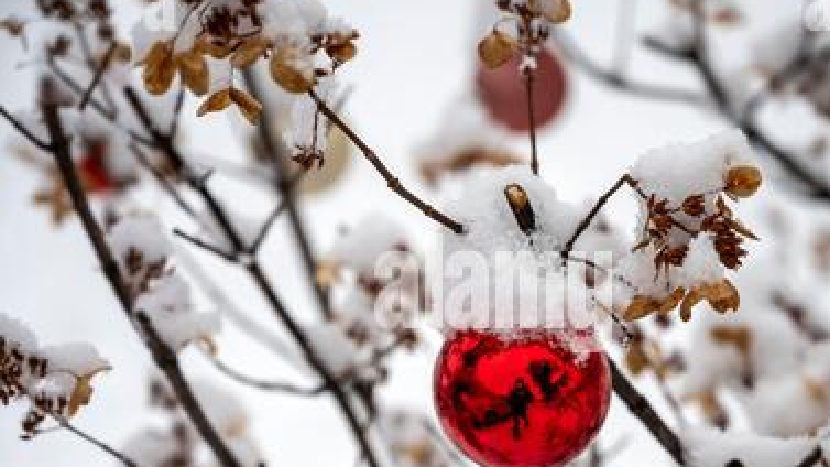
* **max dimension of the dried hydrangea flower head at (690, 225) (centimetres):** 6.3
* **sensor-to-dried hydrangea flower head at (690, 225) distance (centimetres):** 39.8
